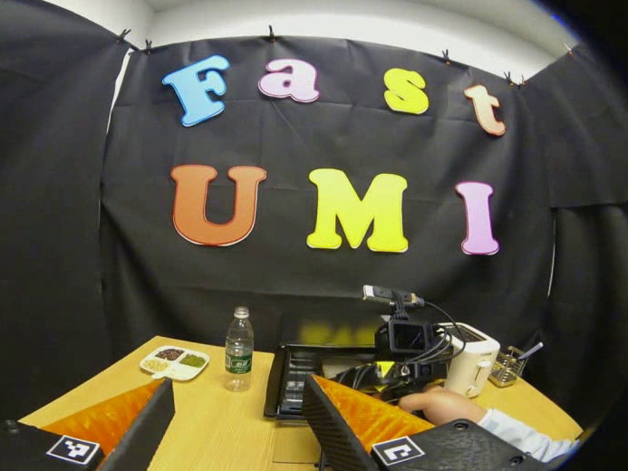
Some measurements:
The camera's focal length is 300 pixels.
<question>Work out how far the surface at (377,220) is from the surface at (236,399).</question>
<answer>about 71.7 cm</answer>
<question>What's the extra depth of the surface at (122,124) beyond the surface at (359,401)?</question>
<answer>about 70.5 cm</answer>
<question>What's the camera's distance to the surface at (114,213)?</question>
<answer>about 80.1 cm</answer>
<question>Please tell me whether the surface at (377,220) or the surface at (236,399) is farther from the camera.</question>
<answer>the surface at (377,220)</answer>
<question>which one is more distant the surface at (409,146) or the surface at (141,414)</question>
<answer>the surface at (409,146)</answer>
